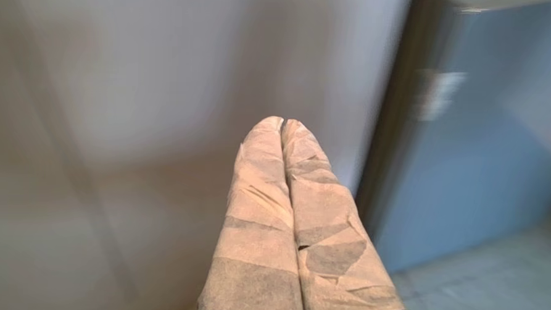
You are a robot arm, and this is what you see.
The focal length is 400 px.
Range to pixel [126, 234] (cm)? 75.4 centimetres
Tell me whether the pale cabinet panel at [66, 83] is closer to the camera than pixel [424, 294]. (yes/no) Yes
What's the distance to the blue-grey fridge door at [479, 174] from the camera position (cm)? 90.0 centimetres
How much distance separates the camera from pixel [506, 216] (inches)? 44.2 inches
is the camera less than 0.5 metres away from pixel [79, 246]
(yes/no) No
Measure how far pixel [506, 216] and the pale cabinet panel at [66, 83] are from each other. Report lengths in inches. 43.3 inches
